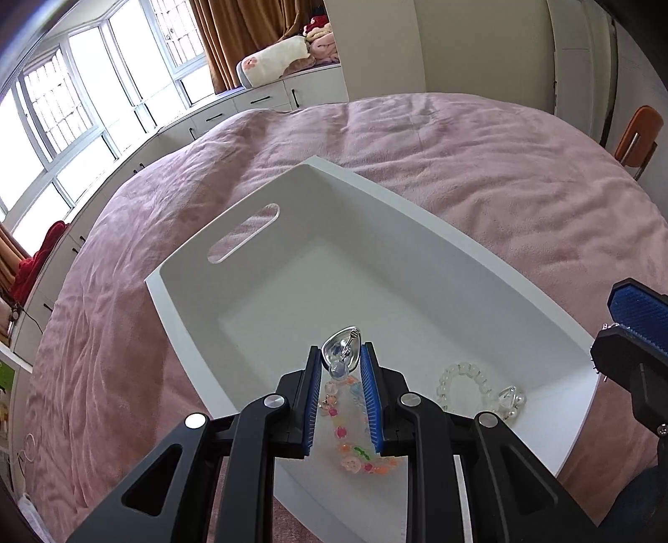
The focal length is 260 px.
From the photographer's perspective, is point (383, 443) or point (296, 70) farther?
point (296, 70)

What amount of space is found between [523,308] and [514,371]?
8.0 centimetres

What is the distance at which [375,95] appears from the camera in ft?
3.366

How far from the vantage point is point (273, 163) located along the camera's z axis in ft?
1.407

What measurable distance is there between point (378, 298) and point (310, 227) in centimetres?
10.3

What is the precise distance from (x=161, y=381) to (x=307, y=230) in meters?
0.239

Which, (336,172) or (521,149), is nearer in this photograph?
(336,172)

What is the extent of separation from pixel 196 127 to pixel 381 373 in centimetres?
201.2

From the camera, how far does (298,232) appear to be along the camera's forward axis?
0.267 meters

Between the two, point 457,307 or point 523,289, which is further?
point 457,307

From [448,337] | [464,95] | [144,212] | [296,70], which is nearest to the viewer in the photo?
[448,337]

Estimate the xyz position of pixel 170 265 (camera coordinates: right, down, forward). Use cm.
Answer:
(-13.2, -0.7, 17.7)

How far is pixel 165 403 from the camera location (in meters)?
0.203

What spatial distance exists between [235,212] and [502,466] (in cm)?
22.8

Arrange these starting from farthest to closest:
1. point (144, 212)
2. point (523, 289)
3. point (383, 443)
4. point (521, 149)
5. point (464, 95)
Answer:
point (464, 95)
point (144, 212)
point (521, 149)
point (523, 289)
point (383, 443)

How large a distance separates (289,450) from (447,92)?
1.424 metres

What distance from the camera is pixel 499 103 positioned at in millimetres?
520

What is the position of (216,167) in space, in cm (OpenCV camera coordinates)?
(-22.6, -20.3, 43.1)

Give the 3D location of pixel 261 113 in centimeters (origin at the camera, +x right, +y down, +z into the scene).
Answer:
(-20.5, -45.2, 61.3)

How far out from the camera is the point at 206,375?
119mm

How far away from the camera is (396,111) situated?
527 millimetres

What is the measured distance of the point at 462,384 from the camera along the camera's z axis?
18.6 cm

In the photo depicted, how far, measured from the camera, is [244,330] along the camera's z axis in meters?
0.242
